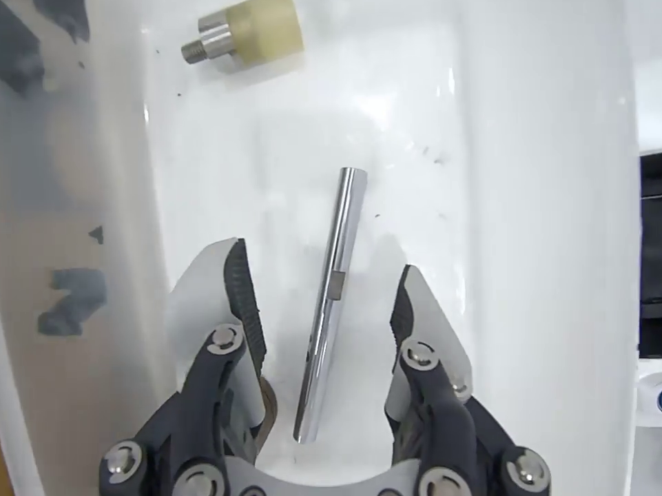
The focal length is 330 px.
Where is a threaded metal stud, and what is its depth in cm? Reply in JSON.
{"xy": [249, 35], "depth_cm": 15.4}
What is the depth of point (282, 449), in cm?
19.9
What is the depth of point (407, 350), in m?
0.09
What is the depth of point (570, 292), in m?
0.17
